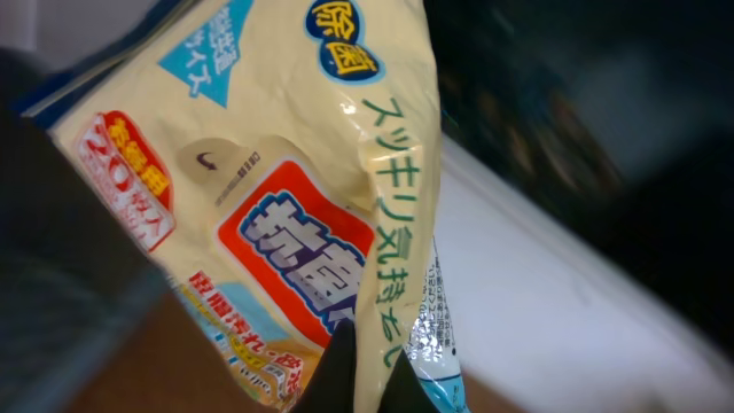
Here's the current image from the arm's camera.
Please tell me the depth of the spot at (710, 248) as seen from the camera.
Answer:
622 mm from the camera.
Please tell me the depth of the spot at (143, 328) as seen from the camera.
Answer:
530 mm from the camera.
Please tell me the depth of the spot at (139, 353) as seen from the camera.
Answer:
507 mm from the camera.
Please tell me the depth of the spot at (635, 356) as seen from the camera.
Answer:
774 mm from the camera.
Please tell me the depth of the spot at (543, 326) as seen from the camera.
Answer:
767 mm from the camera.
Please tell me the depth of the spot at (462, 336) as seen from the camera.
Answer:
828 mm from the camera.
